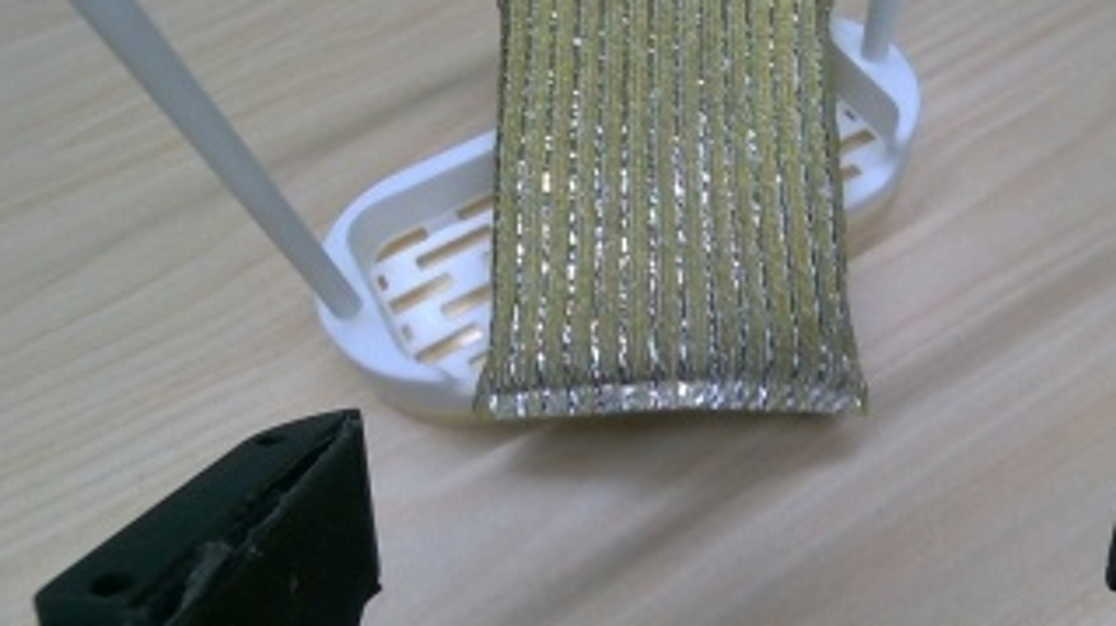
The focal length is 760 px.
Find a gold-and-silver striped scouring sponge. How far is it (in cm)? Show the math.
Pixel: (669, 253)
Edges: (498, 199), (837, 199)
Size in pixels = 837 − 498 = 339 px
Actual size ≈ 8.2 cm
Distance = focal length × actual size ÷ size in pixels = 760 × 8.2 ÷ 339 = 18.4 cm
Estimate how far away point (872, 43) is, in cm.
20.1
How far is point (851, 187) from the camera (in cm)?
20.2
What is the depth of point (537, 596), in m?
0.176
